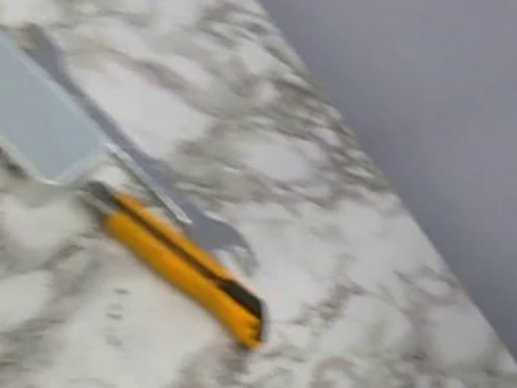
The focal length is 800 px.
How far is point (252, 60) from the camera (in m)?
0.713
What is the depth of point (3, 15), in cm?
52.1
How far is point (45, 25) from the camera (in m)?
0.545
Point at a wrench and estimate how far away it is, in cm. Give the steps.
Location: (217, 235)
Endpoints: (20, 33), (251, 273)
Size in the image = √((251 - 20)² + (273 - 33)²) = 333 px
Physical size ≈ 21.7 cm
Distance from the camera = focal length · physical size / size in the image = 800 · 21.7 / 333 = 52.1 cm
